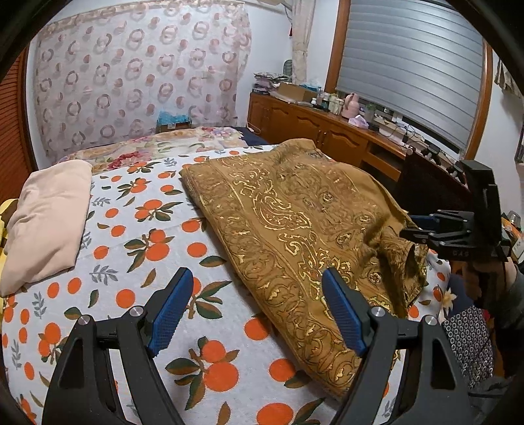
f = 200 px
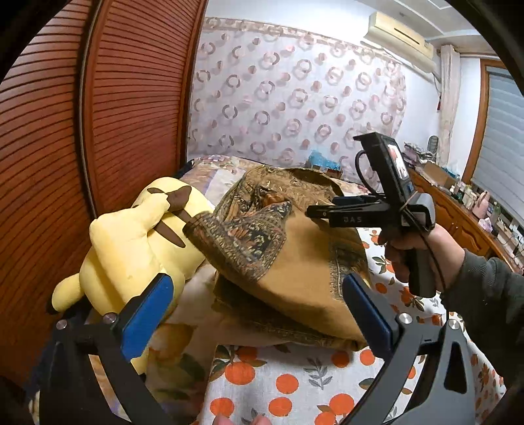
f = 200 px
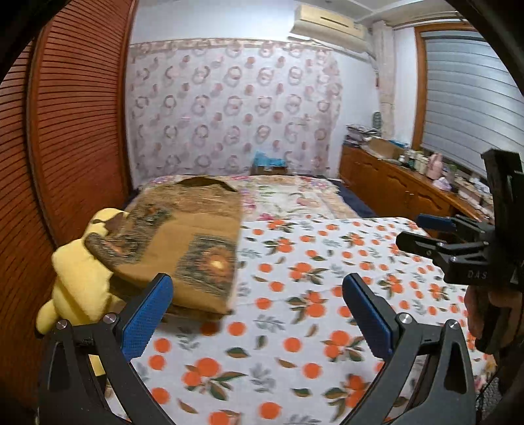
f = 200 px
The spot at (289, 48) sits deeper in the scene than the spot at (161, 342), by 131.8 centimetres.
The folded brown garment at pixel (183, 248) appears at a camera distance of 25.9 centimetres.
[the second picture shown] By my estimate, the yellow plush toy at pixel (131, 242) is 29.2 centimetres from the camera.
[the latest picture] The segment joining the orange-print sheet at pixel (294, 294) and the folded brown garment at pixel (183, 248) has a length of 16.8 centimetres.
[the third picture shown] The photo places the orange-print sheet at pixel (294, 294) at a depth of 27.6 centimetres.
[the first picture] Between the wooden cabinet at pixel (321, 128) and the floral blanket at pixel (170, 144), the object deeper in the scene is the wooden cabinet.
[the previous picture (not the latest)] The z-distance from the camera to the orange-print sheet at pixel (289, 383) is 13.4 centimetres.
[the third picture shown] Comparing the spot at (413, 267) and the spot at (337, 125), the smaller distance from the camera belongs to the spot at (413, 267).
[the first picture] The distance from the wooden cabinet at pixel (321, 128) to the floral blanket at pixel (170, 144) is 109.4 centimetres.
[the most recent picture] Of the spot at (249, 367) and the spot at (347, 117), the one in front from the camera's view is the spot at (249, 367).
